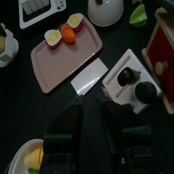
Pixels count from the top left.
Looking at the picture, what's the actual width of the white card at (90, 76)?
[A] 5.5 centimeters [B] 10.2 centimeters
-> A
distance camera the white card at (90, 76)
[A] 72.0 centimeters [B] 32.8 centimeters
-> B
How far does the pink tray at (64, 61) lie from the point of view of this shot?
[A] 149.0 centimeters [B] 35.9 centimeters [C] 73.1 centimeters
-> B
